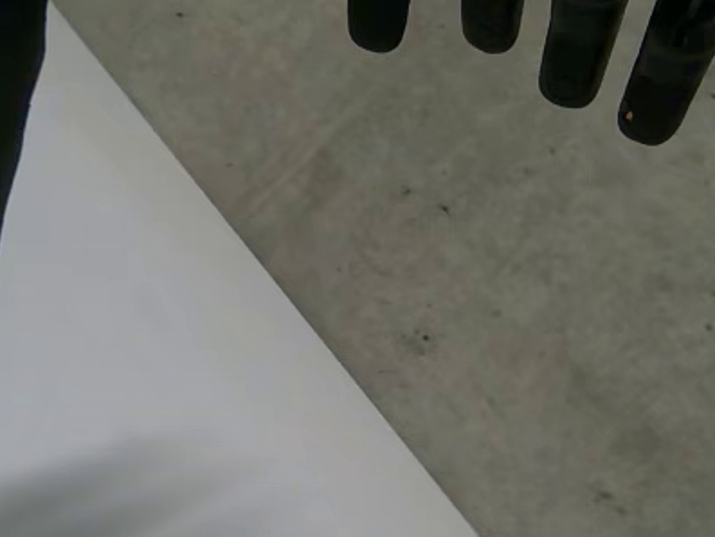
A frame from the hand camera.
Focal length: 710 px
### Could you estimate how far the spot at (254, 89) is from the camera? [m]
about 0.713 meters

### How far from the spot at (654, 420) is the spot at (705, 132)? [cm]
about 23.9 centimeters

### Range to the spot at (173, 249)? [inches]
about 21.2 inches

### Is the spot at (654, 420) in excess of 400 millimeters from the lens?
yes

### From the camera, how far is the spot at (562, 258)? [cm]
about 61.1 centimeters

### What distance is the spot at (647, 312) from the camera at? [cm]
about 58.7 centimeters

